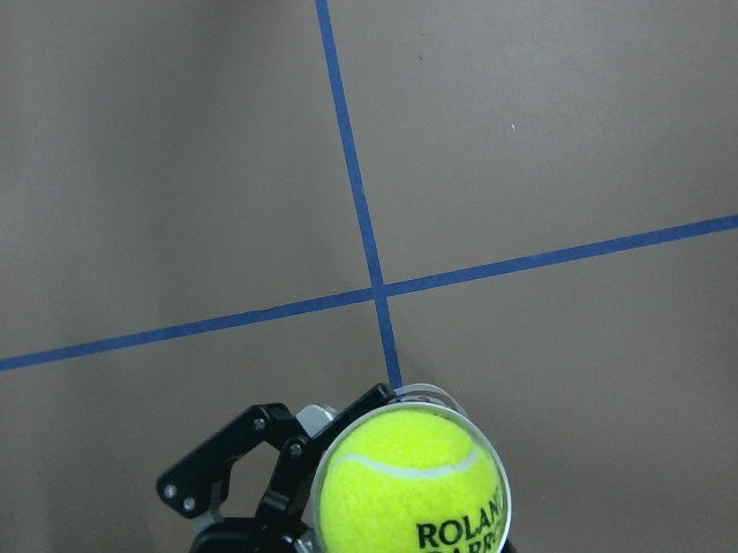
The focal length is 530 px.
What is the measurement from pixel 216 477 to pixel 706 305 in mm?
365

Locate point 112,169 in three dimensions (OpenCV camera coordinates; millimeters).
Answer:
(-227, -93, 470)

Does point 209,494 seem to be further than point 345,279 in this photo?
No

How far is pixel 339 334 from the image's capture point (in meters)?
0.428

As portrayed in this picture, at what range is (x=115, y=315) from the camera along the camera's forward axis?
0.456m

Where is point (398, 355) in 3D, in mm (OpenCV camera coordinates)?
(23, 64, 420)

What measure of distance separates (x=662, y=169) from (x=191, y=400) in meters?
0.416

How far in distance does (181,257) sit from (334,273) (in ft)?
0.439

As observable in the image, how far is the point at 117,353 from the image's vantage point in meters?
0.452

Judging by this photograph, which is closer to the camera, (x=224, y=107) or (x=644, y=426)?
(x=644, y=426)

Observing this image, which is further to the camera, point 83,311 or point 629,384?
point 83,311

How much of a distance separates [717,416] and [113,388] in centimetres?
47.4

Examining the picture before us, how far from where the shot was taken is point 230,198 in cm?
45.3

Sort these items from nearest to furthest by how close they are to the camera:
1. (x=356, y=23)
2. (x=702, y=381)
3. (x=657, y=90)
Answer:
(x=702, y=381) → (x=657, y=90) → (x=356, y=23)

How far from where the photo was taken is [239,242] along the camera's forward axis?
0.448 meters

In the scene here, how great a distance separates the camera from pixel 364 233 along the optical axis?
17.09 inches

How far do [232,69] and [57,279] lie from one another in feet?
0.787

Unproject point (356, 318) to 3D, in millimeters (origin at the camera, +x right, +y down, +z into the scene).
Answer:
(-10, 35, 428)

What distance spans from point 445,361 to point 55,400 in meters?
0.333

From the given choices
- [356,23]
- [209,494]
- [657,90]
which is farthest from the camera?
[356,23]

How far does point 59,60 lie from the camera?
0.488 m

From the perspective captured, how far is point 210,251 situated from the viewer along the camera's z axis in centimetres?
45.0

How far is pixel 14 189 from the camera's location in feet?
1.578
